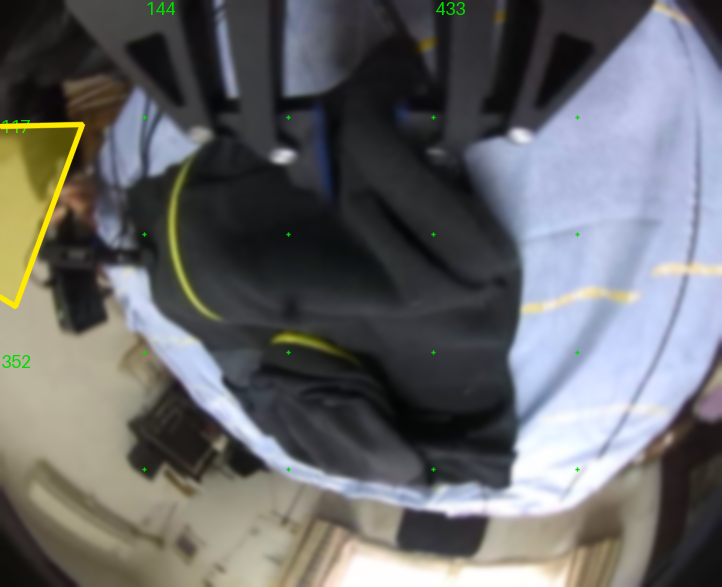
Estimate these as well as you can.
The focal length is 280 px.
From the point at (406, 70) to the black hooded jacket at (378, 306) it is 100 millimetres.
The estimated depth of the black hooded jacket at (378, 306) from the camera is 108 millimetres.
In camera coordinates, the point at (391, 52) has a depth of 90 millimetres.
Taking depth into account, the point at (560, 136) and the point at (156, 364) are 1764 millimetres apart.
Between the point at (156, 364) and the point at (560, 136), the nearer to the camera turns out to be the point at (560, 136).
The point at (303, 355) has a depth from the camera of 201 millimetres.
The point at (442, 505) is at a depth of 459 millimetres.
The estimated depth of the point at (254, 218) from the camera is 128 millimetres.
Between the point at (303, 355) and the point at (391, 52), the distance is 199 millimetres.
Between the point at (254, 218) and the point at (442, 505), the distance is 683 millimetres.
